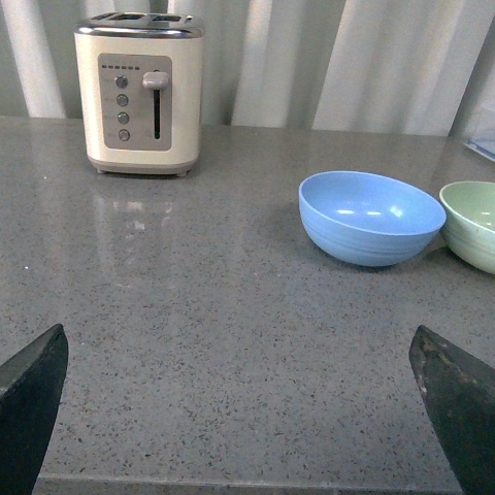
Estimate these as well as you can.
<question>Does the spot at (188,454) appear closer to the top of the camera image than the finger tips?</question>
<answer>No.</answer>
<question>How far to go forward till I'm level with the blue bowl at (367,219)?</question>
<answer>0.324 m.</answer>
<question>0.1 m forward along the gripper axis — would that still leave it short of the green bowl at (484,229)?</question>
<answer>Yes.</answer>
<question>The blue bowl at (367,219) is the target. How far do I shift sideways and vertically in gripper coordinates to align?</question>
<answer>Right by 0.176 m / down by 0.120 m.</answer>
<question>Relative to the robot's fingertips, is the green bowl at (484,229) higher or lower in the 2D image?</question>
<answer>Higher.</answer>
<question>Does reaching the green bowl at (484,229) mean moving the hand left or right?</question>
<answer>Right.</answer>
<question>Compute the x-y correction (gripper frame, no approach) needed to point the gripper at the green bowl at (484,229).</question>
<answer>Right by 0.240 m / down by 0.089 m.</answer>
